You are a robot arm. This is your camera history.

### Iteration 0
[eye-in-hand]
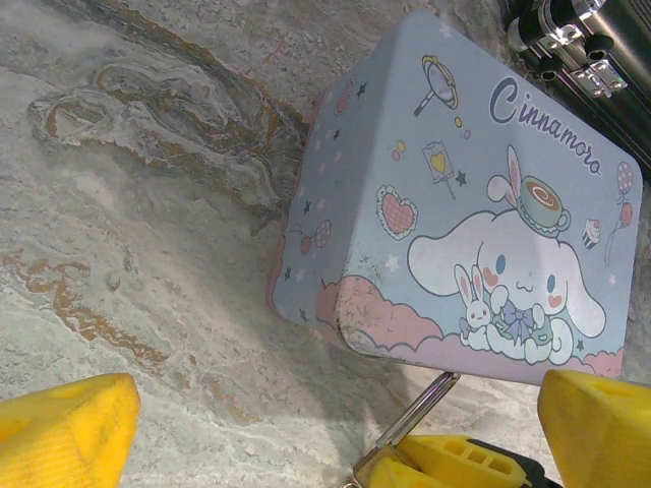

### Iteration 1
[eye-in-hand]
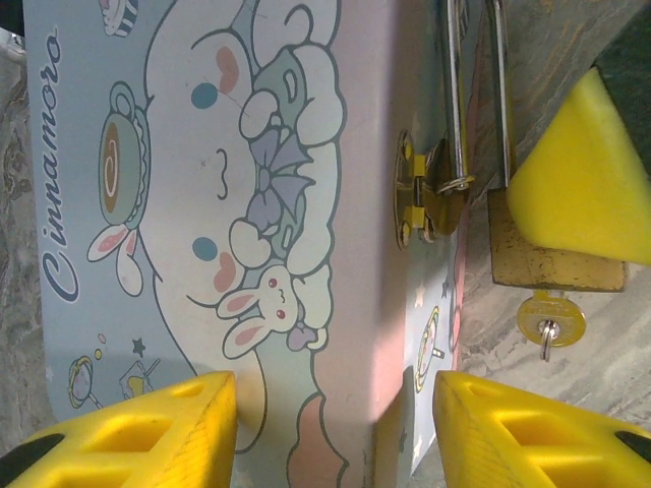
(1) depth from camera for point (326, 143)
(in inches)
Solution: The range from the camera to point (326, 143) is 2.7 in.
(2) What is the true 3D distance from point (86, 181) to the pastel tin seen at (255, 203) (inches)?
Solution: From point (86, 181) to the pastel tin seen at (255, 203) it is 2.2 in.
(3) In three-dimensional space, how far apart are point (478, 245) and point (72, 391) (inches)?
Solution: The distance of point (478, 245) from point (72, 391) is about 5.5 in.
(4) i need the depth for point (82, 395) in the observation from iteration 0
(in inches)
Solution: The camera is separated from point (82, 395) in the observation from iteration 0 by 3.1 in.
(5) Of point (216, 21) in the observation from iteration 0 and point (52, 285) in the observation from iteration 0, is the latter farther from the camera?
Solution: no
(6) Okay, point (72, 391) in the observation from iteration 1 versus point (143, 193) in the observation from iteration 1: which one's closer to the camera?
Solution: Of point (72, 391) in the observation from iteration 1 and point (143, 193) in the observation from iteration 1, the shallower in depth is point (143, 193) in the observation from iteration 1.
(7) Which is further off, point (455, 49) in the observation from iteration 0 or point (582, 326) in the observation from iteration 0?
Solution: Comparing point (582, 326) in the observation from iteration 0 and point (455, 49) in the observation from iteration 0, the more distant object is point (582, 326) in the observation from iteration 0.
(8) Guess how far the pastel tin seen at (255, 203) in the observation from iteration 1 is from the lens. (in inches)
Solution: As far as I can tell, the pastel tin seen at (255, 203) in the observation from iteration 1 is 3.1 in from the camera.
